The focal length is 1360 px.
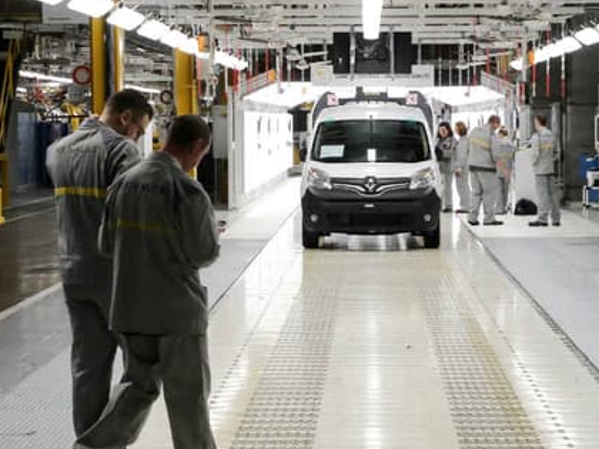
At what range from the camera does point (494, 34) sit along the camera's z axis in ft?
92.8

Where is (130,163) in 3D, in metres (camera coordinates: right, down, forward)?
(-0.71, -0.26, 5.75)

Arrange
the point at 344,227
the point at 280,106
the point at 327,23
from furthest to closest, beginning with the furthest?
the point at 280,106 > the point at 327,23 > the point at 344,227

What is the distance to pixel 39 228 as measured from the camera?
2158 centimetres

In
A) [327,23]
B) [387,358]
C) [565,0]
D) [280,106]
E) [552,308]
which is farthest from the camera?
[280,106]

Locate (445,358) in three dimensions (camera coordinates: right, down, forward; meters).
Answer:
(0.98, 0.90, 9.04)

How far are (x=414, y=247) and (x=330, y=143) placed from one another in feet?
6.08

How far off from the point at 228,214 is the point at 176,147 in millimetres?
18220

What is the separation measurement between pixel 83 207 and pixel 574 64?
70.6ft

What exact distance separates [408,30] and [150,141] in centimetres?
1026

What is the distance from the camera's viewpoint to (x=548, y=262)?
15047 millimetres

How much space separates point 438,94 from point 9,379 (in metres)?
28.2

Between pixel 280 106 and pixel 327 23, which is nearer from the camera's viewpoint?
pixel 327 23

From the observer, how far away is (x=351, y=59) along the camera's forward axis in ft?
93.0

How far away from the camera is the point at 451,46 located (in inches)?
1874

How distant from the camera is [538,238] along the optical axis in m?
18.3

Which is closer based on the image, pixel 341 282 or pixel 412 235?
pixel 341 282

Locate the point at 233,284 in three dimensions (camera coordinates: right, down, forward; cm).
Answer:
(-65, 59, 1343)

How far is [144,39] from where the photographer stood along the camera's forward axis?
27.9 meters

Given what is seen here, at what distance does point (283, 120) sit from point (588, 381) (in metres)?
29.1

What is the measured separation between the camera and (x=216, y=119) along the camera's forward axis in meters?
24.7

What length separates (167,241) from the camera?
203 inches

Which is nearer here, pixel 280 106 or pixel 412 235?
pixel 412 235
